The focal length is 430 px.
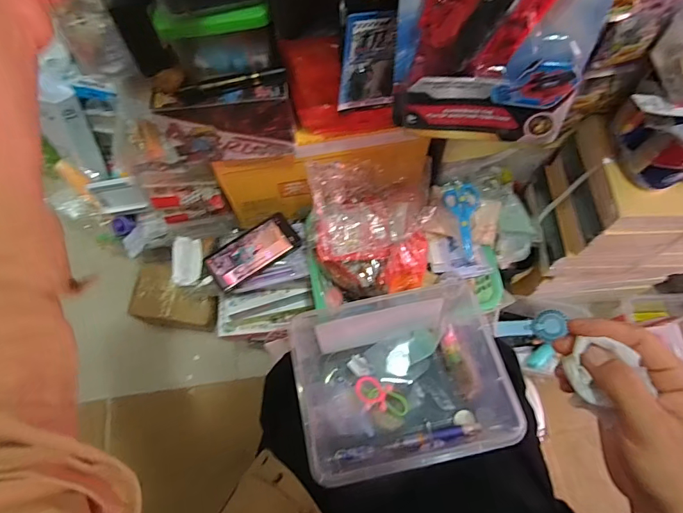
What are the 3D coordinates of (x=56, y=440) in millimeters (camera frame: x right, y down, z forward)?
(-146, 94, 218)

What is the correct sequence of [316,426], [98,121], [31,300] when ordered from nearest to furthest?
[31,300], [316,426], [98,121]

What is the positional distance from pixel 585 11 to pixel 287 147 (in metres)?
0.365

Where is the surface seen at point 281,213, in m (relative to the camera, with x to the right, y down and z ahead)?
(-0.106, -0.076, 0.755)

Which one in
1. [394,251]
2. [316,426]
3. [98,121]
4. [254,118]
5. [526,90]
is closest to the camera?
[526,90]

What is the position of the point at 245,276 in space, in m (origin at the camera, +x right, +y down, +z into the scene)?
(-0.162, 0.033, 0.716)

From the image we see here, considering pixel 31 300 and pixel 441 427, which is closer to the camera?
pixel 31 300

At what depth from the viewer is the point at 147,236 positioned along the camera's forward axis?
36.14 inches

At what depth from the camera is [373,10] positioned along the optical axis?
0.409 m

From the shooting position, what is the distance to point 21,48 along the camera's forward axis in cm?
22.7

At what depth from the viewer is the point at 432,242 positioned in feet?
2.379

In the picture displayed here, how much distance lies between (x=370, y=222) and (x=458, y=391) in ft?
0.964

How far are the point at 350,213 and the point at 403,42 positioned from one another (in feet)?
1.026

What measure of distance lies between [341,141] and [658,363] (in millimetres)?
465

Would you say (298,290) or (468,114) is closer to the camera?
(468,114)

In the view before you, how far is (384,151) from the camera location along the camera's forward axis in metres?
0.648

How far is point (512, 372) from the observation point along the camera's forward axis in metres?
0.519

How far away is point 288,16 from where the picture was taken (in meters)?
0.427

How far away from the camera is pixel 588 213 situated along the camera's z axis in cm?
63.3

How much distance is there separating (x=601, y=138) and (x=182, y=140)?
58.0cm

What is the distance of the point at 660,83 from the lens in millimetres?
496

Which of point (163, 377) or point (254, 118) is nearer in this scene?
point (254, 118)

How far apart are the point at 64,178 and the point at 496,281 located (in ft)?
3.135
